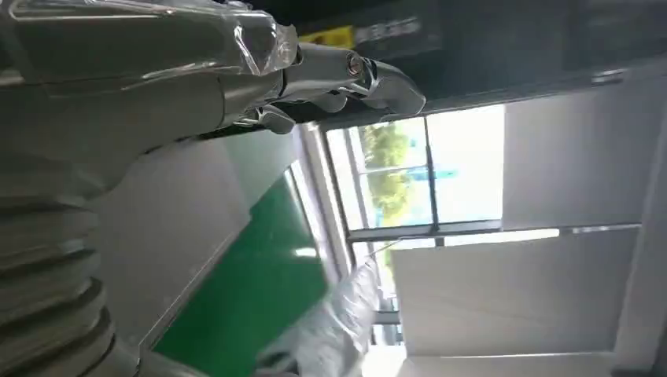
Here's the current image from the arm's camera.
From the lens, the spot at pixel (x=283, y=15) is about 14.8 inches away.
